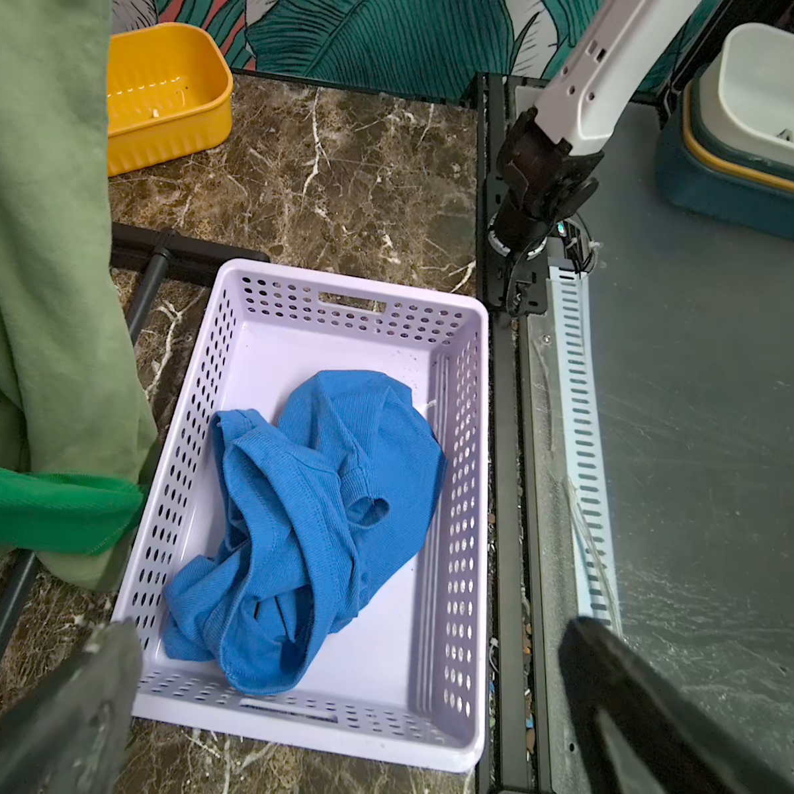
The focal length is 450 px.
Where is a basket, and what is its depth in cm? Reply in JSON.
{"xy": [389, 693], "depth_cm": 36.3}
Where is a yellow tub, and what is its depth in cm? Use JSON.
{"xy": [169, 87], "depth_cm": 62.7}
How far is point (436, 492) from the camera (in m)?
0.411
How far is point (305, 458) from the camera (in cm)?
36.4
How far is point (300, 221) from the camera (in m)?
0.558
